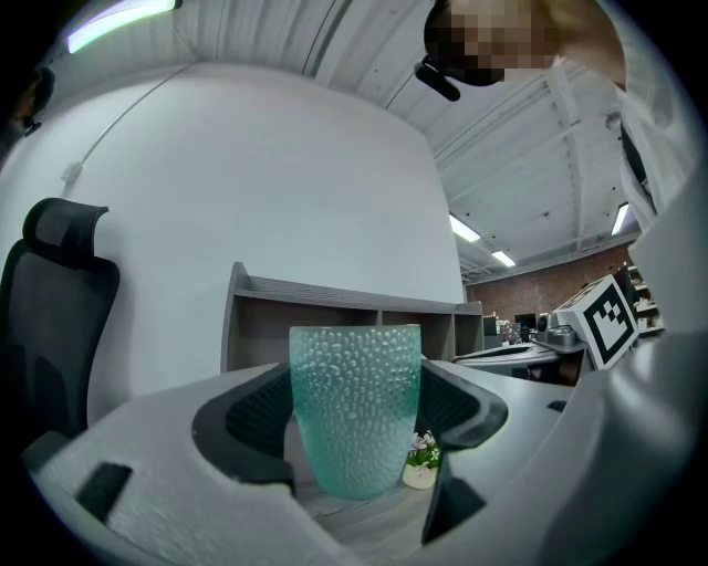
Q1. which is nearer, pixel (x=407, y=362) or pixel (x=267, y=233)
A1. It looks like pixel (x=407, y=362) is nearer.

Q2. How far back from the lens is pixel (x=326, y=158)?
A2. Close to 57.5 cm.

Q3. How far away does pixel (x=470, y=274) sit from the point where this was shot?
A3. 462.3 cm from the camera.

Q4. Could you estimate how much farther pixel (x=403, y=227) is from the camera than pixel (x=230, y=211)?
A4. by 30.2 cm

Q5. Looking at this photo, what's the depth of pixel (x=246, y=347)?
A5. It's about 34.2 cm away.

